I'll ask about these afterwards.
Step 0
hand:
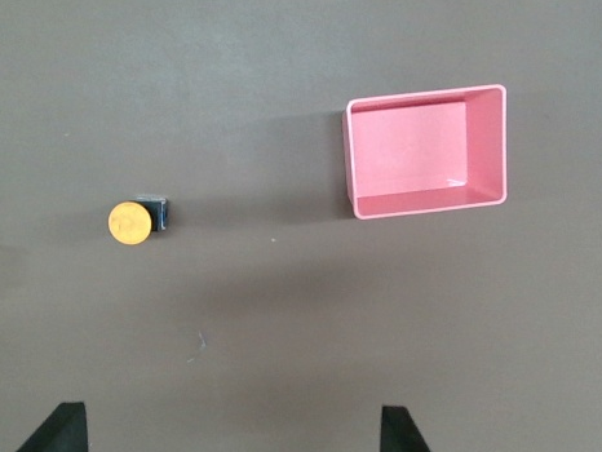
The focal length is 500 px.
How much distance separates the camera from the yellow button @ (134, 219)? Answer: 0.444 m
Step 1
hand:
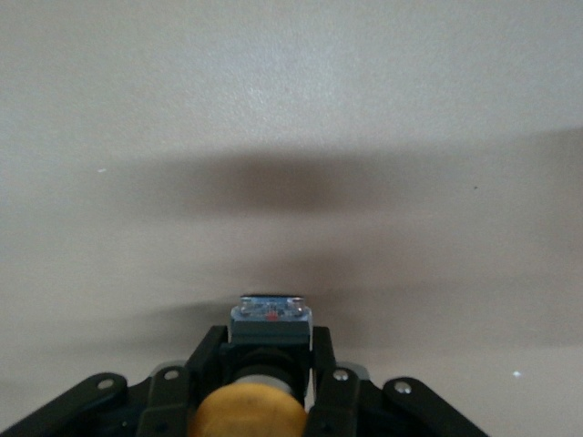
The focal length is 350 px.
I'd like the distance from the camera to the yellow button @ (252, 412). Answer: 0.101 m
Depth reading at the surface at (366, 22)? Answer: 0.153 m
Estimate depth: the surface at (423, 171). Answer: 0.167 m
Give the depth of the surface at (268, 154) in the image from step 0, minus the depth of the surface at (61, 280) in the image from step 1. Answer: 0.339 m
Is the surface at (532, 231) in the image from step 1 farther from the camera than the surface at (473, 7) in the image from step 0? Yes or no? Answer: no
